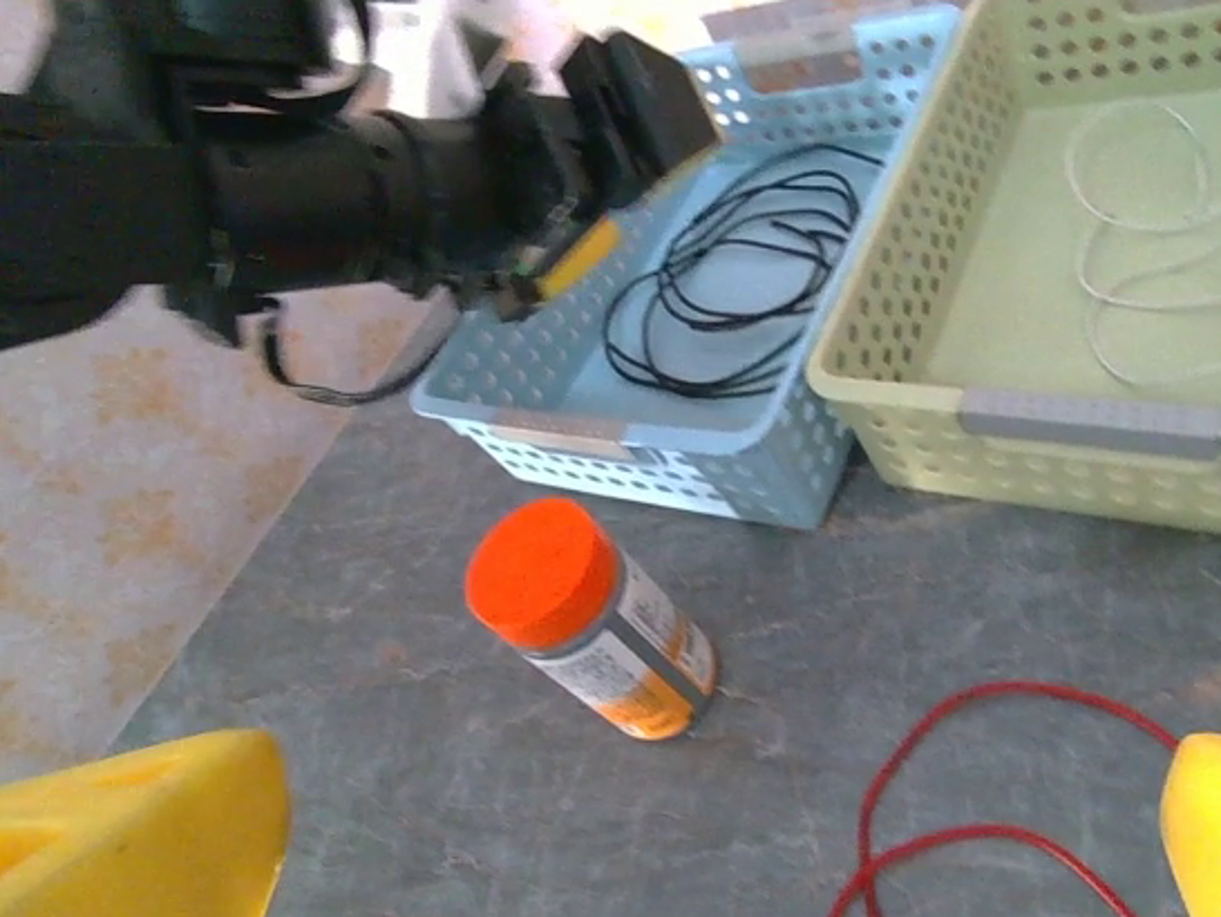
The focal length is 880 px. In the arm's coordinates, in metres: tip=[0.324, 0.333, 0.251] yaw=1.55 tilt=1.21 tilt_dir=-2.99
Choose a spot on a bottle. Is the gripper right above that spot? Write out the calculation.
Bottle: pixel (587, 620)
Spot straight below the gripper: below the picture
Offset right in the picture ≈ -0.113 m
Offset up in the picture ≈ 0.116 m
Picture right, in the arm's axes = (cos(yaw), sin(yaw)) = (cos(1.55), sin(1.55)) = (0.021, 1.000)
Picture up, in the arm's axes = (-sin(yaw), cos(yaw)) = (-1.000, 0.021)
Move = offset right × picture right + offset up × picture up = -0.113 × (0.021, 1.000) + 0.116 × (-1.000, 0.021) = (-0.118, -0.111) m
Goal = tip + move = (0.324, 0.333) + (-0.118, -0.111) = (0.206, 0.222) m
Distance to move = √((-0.118)² + (-0.111)²) = 0.162 m
Lined up (within 0.02 m)? 0.162 ≥ 0.02, so no
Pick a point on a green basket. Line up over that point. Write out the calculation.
Green basket: pixel (1076, 421)
Spot straight below the gripper: below the picture
Offset right in the picture ≈ 0.056 m
Offset up in the picture ≈ 0.152 m
Picture right, in the arm's axes = (cos(yaw), sin(yaw)) = (cos(1.55), sin(1.55)) = (0.021, 1.000)
Picture up, in the arm's axes = (-sin(yaw), cos(yaw)) = (-1.000, 0.021)
Move = offset right × picture right + offset up × picture up = 0.056 × (0.021, 1.000) + 0.152 × (-1.000, 0.021) = (-0.151, 0.059) m
Goal = tip + move = (0.324, 0.333) + (-0.151, 0.059) = (0.173, 0.392) m
Distance to move = √((-0.151)² + 0.059²) = 0.162 m
Already lined up (within 0.02 m)? 0.162 ≥ 0.02, so no
